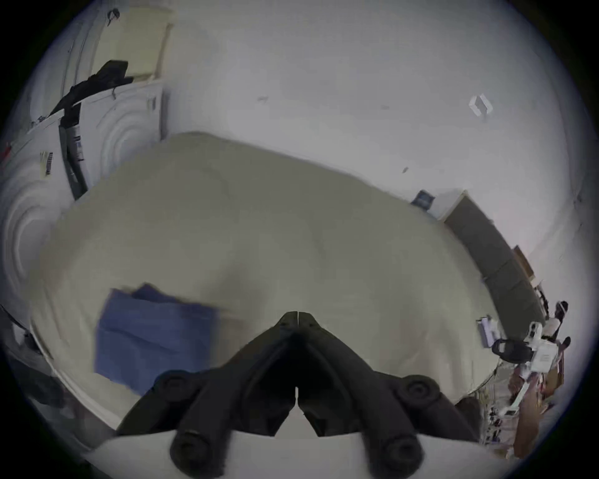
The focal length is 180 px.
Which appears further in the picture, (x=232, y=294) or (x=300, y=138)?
(x=300, y=138)

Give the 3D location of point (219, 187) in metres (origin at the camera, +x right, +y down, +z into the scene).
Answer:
(-0.260, -0.169, 0.518)

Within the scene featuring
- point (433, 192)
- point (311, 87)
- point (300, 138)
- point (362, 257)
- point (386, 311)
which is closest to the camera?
point (386, 311)

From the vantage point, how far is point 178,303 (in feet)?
0.850

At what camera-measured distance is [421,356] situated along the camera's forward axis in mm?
313

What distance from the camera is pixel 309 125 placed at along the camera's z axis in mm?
853

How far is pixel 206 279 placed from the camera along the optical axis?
312 mm

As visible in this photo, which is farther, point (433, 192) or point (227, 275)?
point (433, 192)

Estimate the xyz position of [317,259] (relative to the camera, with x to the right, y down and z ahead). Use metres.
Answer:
(0.044, 0.049, 0.436)

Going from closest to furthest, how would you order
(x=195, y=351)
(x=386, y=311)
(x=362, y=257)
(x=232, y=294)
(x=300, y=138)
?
(x=195, y=351), (x=232, y=294), (x=386, y=311), (x=362, y=257), (x=300, y=138)

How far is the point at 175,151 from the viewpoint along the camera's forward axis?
24.16 inches

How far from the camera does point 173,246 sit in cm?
33.2

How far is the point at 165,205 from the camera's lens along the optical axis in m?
0.398

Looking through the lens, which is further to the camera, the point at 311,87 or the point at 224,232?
the point at 311,87

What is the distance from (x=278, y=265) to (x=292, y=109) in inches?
34.03

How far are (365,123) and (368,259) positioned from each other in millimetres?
802

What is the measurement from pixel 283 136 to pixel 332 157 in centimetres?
31.4

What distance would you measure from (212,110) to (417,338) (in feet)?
4.507

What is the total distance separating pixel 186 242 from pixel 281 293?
24.4 centimetres

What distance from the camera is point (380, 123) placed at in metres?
0.803

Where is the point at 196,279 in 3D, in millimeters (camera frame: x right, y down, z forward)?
(-203, 77, 304)

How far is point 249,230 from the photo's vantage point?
433 millimetres

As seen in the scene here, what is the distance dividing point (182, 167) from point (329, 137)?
771 mm
